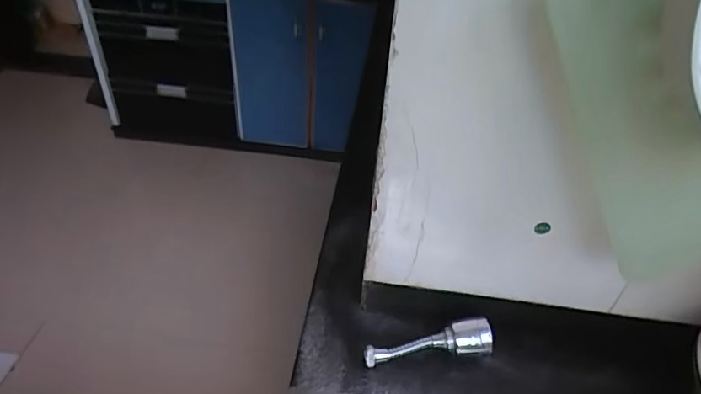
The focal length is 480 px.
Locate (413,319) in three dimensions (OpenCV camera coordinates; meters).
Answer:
(0.080, 0.157, 0.611)

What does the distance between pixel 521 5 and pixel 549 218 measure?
0.777 feet

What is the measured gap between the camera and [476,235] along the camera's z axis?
0.53 metres

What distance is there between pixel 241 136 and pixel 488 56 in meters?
1.70

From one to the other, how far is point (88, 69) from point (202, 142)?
0.77 m

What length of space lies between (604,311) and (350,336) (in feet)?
1.01

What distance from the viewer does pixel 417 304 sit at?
1.980 ft

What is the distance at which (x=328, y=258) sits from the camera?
688mm

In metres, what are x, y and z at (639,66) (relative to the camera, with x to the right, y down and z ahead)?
(0.208, -0.093, 0.342)

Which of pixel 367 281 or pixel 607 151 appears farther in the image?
pixel 367 281

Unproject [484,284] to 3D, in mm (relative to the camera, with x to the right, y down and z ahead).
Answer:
(161, 105, 570)

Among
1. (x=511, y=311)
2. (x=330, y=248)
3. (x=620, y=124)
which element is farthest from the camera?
(x=330, y=248)

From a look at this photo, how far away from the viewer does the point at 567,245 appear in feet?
1.68

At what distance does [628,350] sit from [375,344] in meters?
0.29

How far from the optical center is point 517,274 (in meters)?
0.55

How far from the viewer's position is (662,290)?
1.738ft

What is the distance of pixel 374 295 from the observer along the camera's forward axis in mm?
604

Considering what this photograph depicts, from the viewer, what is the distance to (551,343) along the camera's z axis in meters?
0.58

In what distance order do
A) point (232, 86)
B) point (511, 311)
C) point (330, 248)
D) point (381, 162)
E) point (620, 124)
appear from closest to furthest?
point (620, 124) < point (381, 162) < point (511, 311) < point (330, 248) < point (232, 86)

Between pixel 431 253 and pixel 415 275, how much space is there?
0.125ft

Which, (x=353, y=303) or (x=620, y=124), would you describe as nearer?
(x=620, y=124)

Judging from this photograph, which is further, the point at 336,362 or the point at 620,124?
the point at 336,362

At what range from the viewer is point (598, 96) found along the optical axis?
1.231ft
